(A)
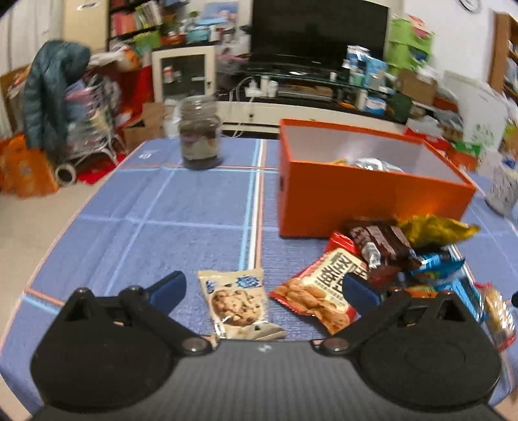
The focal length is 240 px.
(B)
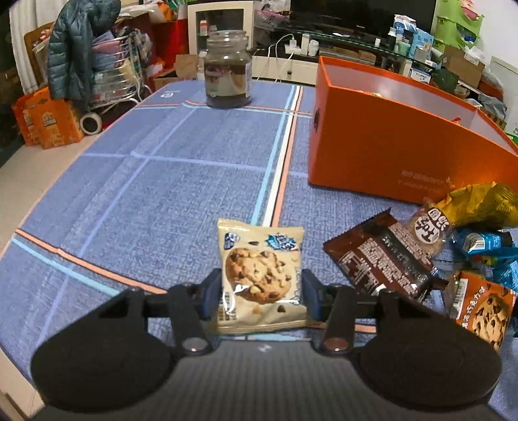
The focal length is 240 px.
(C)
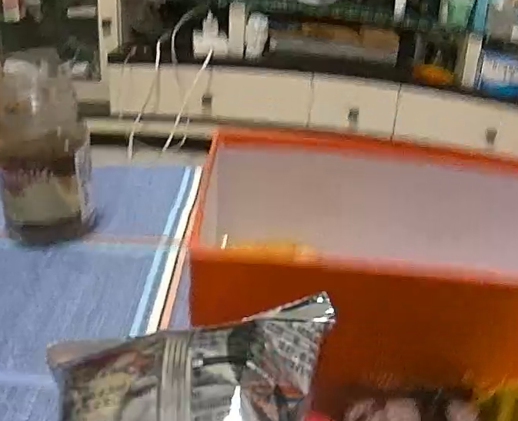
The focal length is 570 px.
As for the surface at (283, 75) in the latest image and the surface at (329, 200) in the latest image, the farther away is the surface at (283, 75) in the latest image.
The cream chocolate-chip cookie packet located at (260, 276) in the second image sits fourteen centimetres from the camera.
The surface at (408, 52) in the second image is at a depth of one hundred eight centimetres.
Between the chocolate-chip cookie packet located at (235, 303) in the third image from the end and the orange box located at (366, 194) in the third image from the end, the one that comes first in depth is the chocolate-chip cookie packet.
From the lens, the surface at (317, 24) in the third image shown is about one hundred sixty-five centimetres away.
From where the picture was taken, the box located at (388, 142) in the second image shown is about nineteen centimetres away.
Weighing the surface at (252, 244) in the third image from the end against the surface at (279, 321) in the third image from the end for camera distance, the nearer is the surface at (279, 321) in the third image from the end.
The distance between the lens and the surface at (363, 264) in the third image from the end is twenty-three centimetres.
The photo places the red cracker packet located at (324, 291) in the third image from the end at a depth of twenty-two centimetres.
